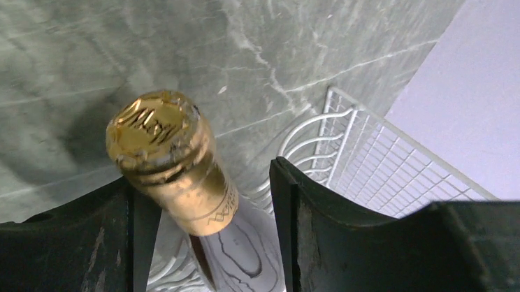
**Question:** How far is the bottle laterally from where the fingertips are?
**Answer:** Left by 1.2 cm.

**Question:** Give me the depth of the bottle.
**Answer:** 8.0 cm.

